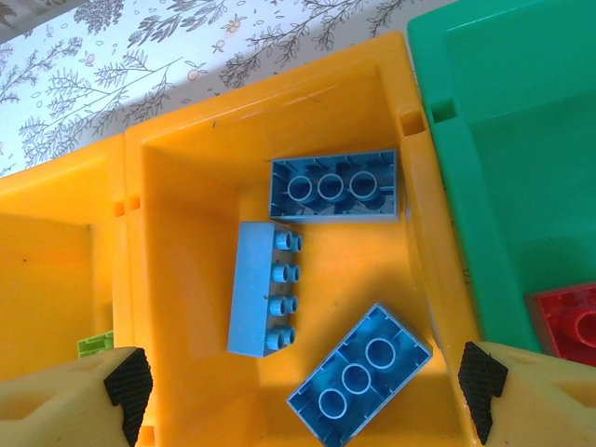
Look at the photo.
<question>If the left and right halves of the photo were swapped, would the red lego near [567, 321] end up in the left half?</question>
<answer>yes</answer>
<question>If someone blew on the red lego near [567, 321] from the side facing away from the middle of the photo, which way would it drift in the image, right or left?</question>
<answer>left</answer>
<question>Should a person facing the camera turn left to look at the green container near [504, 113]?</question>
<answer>yes</answer>
